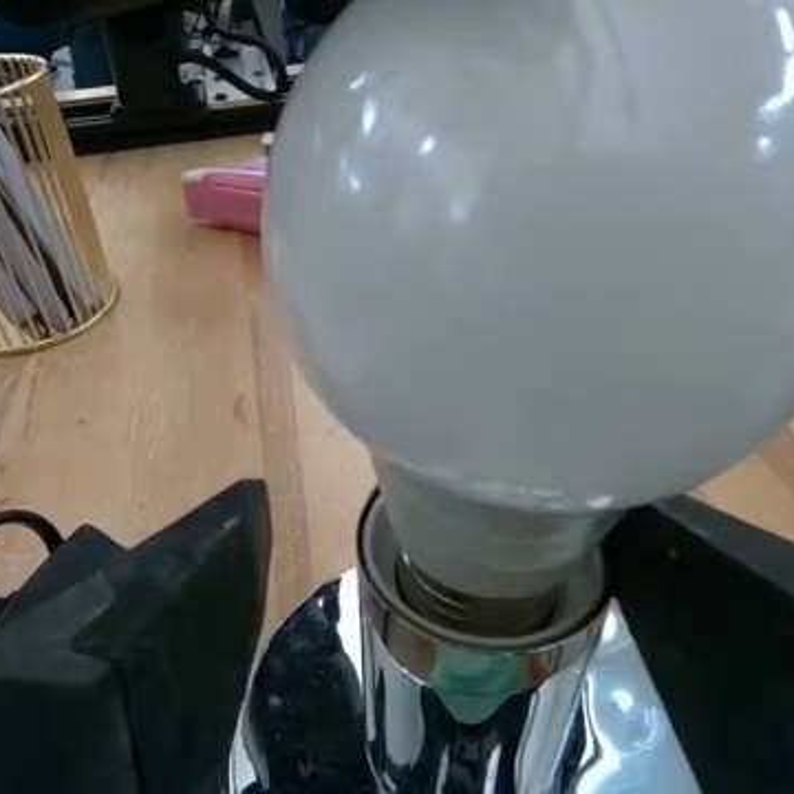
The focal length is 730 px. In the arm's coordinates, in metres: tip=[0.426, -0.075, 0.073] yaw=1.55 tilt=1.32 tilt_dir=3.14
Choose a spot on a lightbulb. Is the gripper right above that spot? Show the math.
Lightbulb: pixel (574, 263)
Spot straight below the gripper: (439, 787)
Error right in the image ~ 0.008 m
Error up in the image ~ -0.029 m (as if seen from straight overhead; perspective puts the point's pixel above the landing spot)
Image right, in the arm's axes = (cos(yaw), sin(yaw)) = (cos(1.55), sin(1.55)) = (0.021, 1.000)
Image up, in the arm's axes = (-sin(yaw), cos(yaw)) = (-1.000, 0.021)
Move = error right * image right + error up * image up = 0.008 * (0.021, 1.000) + (-0.029) * (-1.000, 0.021) = (0.029, 0.007) m
New position = tip + move = (0.426, -0.075) + (0.029, 0.007) = (0.455, -0.068) m
Distance to move = sqrt(0.029**2 + 0.007**2) = 0.030 m
Lined up (within 0.02 m)? 0.030 >= 0.02, so no
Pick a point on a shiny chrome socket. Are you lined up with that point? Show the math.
Shiny chrome socket: pixel (497, 695)
Spot straight below the gripper: (439, 787)
Error right in the image ~ 0.007 m
Error up in the image ~ -0.019 m (as if seen from straight overhead; perspective puts the point's pixel above the landing spot)
Image right, in the arm's axes = (cos(yaw), sin(yaw)) = (cos(1.55), sin(1.55)) = (0.021, 1.000)
Image up, in the arm's axes = (-sin(yaw), cos(yaw)) = (-1.000, 0.021)
Move = error right * image right + error up * image up = 0.007 * (0.021, 1.000) + (-0.019) * (-1.000, 0.021) = (0.019, 0.007) m
New position = tip + move = (0.426, -0.075) + (0.019, 0.007) = (0.445, -0.068) m
Distance to move = sqrt(0.019**2 + 0.007**2) = 0.02025 m
Lined up (within 0.02 m)? 0.02025 >= 0.02, so no
